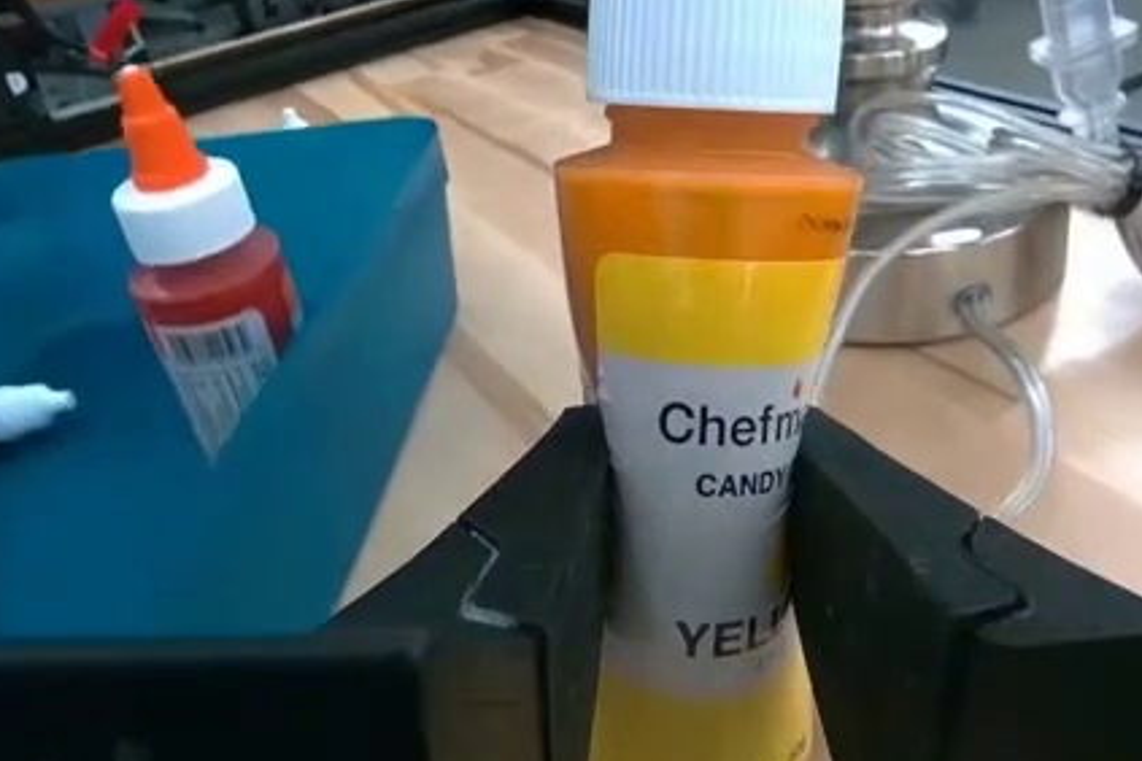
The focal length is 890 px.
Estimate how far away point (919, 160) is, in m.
0.27
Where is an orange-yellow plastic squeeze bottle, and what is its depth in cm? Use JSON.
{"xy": [703, 206], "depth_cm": 8.3}
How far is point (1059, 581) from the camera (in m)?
0.07
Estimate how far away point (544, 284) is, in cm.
33.1
